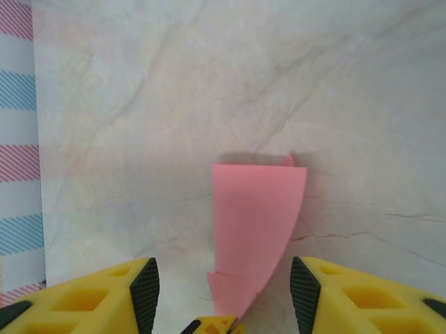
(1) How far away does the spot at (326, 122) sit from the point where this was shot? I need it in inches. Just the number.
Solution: 7.1
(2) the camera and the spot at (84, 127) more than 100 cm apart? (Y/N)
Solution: N
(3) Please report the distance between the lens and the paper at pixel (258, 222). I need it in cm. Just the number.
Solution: 22.1
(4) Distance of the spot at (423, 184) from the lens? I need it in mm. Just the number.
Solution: 146
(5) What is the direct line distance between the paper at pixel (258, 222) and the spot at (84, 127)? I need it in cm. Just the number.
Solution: 36.2
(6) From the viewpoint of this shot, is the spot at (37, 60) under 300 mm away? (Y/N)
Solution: N
